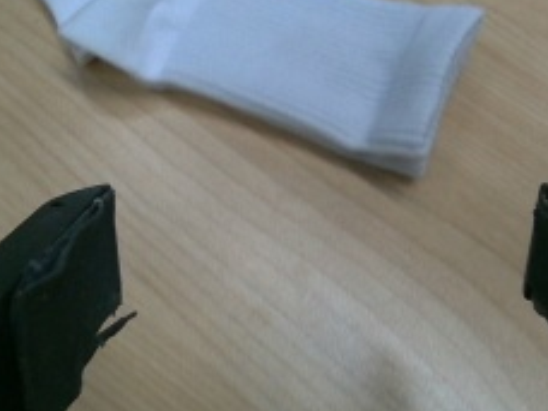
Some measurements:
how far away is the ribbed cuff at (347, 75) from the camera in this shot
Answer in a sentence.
Looking through the camera, the ribbed cuff at (347, 75) is about 18.9 centimetres away.
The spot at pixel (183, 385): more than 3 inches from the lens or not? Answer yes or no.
Yes.
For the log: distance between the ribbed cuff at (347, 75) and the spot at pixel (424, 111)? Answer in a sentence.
Taking depth into account, the ribbed cuff at (347, 75) and the spot at pixel (424, 111) are 3.6 centimetres apart.
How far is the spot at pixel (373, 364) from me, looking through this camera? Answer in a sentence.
Seen from the camera, the spot at pixel (373, 364) lies at a depth of 15.6 centimetres.
